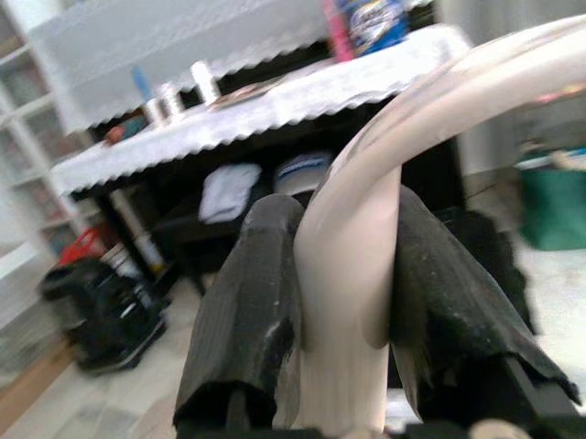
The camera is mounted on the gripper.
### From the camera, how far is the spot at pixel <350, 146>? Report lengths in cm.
Approximately 6.4 centimetres

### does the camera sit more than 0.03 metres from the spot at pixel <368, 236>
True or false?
True

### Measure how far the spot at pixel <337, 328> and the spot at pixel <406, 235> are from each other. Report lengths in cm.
Approximately 2.3 centimetres

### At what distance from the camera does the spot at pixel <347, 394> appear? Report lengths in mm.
Approximately 84 millimetres

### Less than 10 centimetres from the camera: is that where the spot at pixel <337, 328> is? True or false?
True

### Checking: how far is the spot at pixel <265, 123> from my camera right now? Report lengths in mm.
Approximately 1051 millimetres

